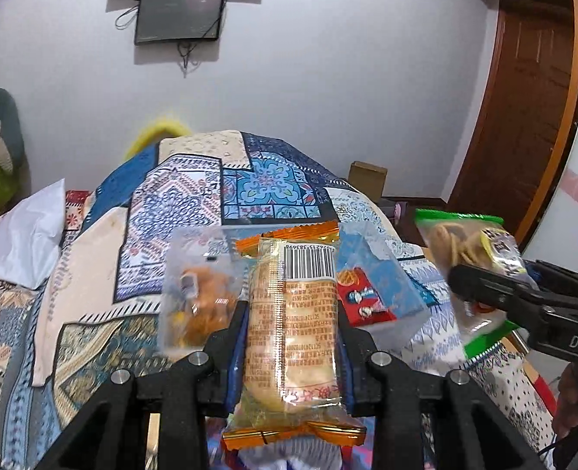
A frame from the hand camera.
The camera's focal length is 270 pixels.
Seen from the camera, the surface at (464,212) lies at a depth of 1816 mm.
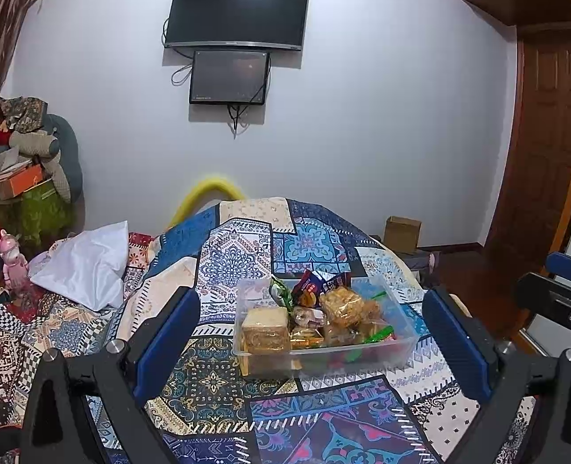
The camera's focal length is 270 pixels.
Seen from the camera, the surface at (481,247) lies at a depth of 1925 mm.
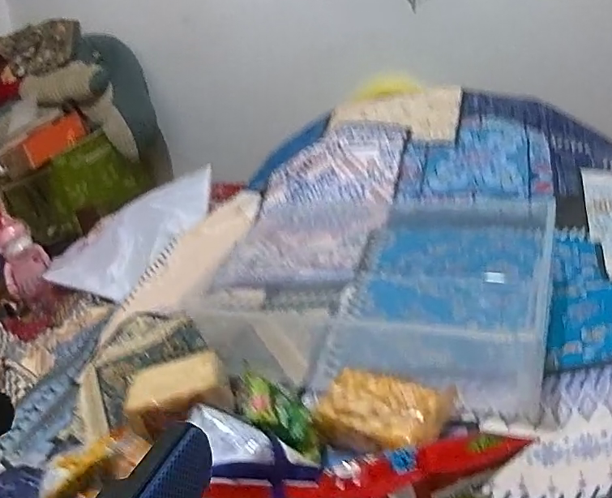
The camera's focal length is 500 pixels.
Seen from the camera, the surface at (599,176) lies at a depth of 544 mm.
